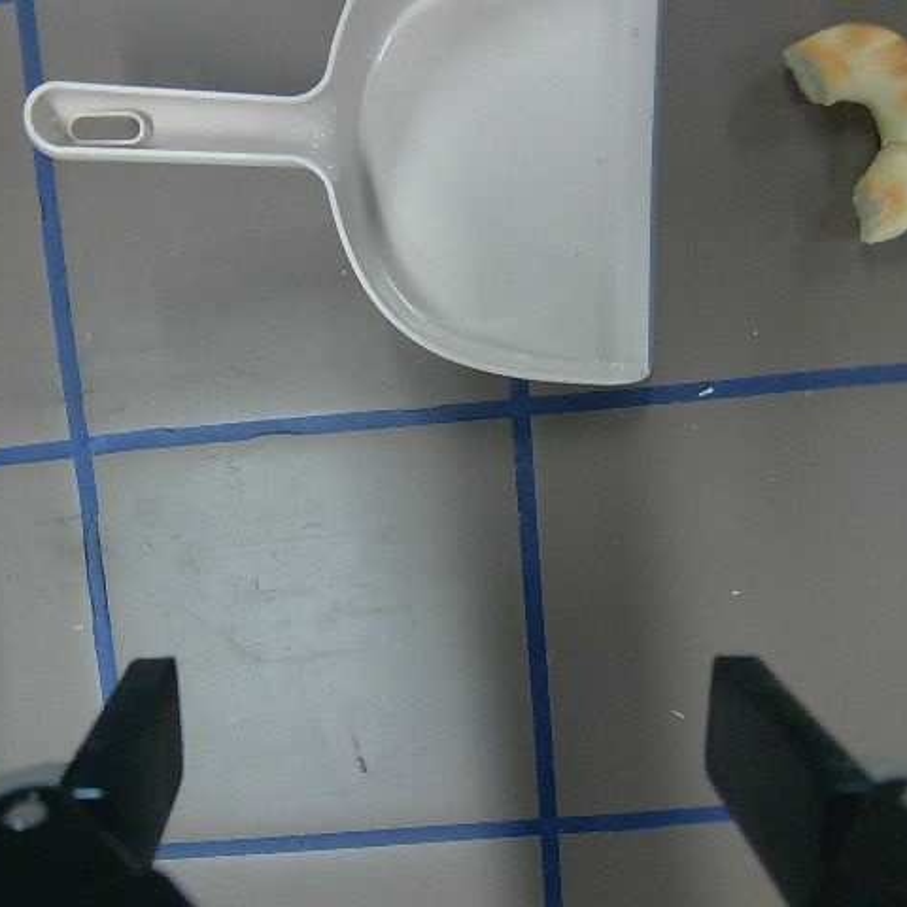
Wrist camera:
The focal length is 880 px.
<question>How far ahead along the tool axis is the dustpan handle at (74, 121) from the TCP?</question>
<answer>About 24.7 centimetres</answer>
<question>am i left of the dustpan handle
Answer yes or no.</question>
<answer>No</answer>
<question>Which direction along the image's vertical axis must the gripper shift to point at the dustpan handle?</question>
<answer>Up</answer>
